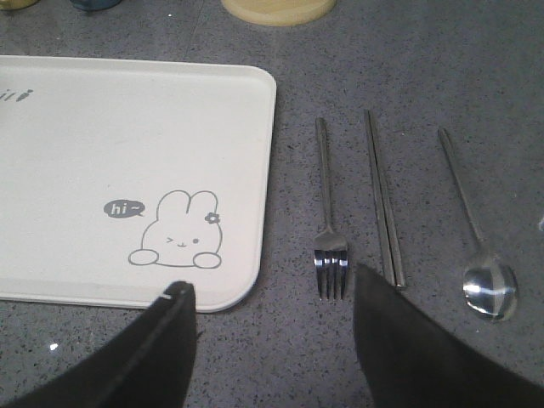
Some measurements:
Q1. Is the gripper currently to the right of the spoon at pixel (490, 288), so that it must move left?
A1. no

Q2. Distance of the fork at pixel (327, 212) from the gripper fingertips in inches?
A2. 8.4 in

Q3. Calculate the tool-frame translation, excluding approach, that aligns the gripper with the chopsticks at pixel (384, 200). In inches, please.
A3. right: 3.5 in, then down: 2.0 in

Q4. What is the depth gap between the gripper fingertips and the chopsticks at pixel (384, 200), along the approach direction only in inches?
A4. 8.5 in

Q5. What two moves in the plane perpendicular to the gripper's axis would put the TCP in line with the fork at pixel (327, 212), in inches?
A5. right: 1.6 in, then down: 2.2 in

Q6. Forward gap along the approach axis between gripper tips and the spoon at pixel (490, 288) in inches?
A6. 5.9 in

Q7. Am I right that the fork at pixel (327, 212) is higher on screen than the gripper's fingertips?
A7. yes

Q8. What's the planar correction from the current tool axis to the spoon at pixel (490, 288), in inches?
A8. right: 5.8 in, then down: 3.5 in

